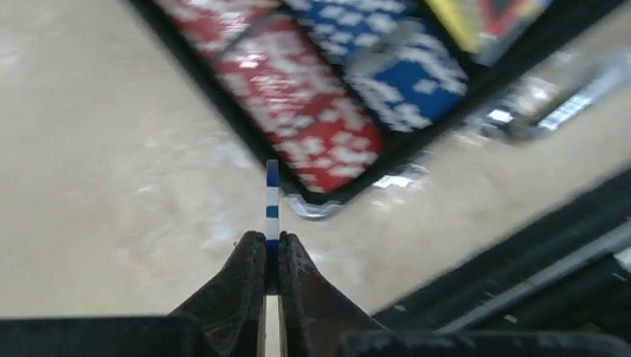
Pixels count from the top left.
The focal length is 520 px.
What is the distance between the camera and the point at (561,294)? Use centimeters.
27.9cm
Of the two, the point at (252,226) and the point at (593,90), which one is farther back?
the point at (252,226)
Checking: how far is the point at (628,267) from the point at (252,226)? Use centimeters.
19.4cm
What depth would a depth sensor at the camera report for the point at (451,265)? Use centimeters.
28.2cm
